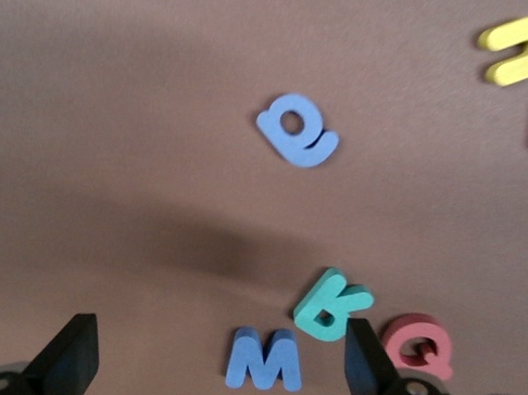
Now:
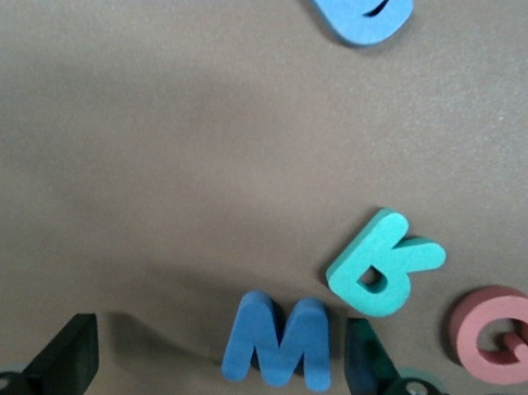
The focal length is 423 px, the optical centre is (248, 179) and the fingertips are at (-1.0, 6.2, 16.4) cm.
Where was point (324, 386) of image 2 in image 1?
[297, 387]
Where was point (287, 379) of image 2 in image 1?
[271, 384]
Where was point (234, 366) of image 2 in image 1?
[234, 378]
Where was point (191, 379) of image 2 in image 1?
[204, 387]
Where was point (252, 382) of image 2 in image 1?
[247, 387]
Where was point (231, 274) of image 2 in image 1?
[227, 315]
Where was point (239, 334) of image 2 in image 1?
[236, 357]
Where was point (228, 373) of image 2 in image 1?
[230, 383]
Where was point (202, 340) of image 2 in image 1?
[209, 359]
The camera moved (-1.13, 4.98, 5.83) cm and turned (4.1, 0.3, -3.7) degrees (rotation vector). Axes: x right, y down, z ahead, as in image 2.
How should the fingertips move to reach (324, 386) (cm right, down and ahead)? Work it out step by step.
Same point in image 1: (297, 387)
Lens distortion: small
With the camera's turn undone = (297, 387) rotated by (-4.1, -0.3, 3.7) degrees = (282, 429)
Disparity in y = 429 - 386 = 43 px
Pixels from centre = 429 - 179 = 250 px
Depth = (focal length × move down - pixels from centre × move ahead) / disparity = (423 × 4.98 - 250 × 5.83) / 43 = (2106.54 - 1457.5) / 43 = 649.04 / 43 = 15.1 cm
Right of the camera = (x - centre x) × depth / focal length = (324 - 248) × 15.1 / 423 = 2.7 cm
Down from the camera = (y - centre y) × depth / focal length = (386 - 179) × 15.1 / 423 = 7.4 cm
From the fingertips = (right, down, depth) - fingertips = (2.7, 7.4, 15.1) - (-1.0, 6.2, 16.4) = (3.7, 1.2, -1.3) cm
Between the fingers? maybe
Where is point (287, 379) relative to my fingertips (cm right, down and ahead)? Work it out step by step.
Same point in image 1: (271, 384)
Lens distortion: small
With the camera's turn undone = (271, 384) rotated by (-4.1, -0.3, 3.7) degrees = (255, 424)
Disparity in y = 424 - 379 = 45 px
Pixels from centre = 424 - 179 = 245 px
Depth = (focal length × move down - pixels from centre × move ahead) / disparity = (423 × 4.98 - 245 × 5.83) / 45 = (2106.54 - 1428.35) / 45 = 678.19 / 45 = 15.1 cm
Right of the camera = (x - centre x) × depth / focal length = (287 - 248) × 15.1 / 423 = 1.4 cm
Down from the camera = (y - centre y) × depth / focal length = (379 - 179) × 15.1 / 423 = 7.1 cm
From the fingertips = (right, down, depth) - fingertips = (1.4, 7.1, 15.1) - (-1.0, 6.2, 16.4) = (2.4, 0.9, -1.3) cm
Between the fingers? maybe
